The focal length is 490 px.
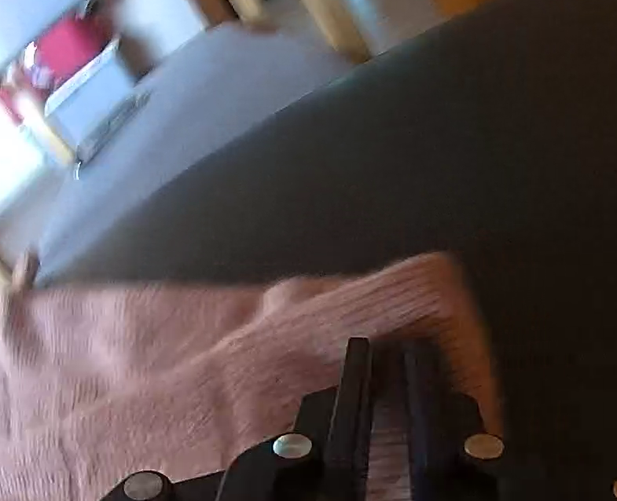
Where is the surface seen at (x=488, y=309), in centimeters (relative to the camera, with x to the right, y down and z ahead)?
(4.7, 1.6, 12.2)

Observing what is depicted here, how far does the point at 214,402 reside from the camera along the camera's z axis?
0.138m

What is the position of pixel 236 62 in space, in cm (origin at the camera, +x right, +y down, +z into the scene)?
(-9.9, -23.7, 58.6)

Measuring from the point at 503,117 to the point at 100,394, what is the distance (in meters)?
0.187

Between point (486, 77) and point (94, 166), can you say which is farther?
point (94, 166)

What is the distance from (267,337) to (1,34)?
0.824 meters

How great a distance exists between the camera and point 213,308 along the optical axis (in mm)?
173

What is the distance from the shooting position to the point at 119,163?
0.571 meters

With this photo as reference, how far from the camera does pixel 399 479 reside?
0.100m

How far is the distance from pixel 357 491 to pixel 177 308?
12.3 centimetres

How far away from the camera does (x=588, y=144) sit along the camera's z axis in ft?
0.447

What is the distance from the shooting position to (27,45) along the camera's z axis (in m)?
0.676

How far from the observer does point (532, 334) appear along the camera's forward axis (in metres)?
0.111

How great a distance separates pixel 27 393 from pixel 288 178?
0.538ft

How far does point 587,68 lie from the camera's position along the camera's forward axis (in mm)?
156

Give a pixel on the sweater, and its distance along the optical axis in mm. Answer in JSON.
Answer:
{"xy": [88, 382], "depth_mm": 183}

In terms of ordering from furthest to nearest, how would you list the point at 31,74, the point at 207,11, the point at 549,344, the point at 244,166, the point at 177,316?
the point at 207,11 > the point at 31,74 > the point at 244,166 > the point at 177,316 > the point at 549,344

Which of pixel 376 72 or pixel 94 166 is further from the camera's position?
pixel 94 166
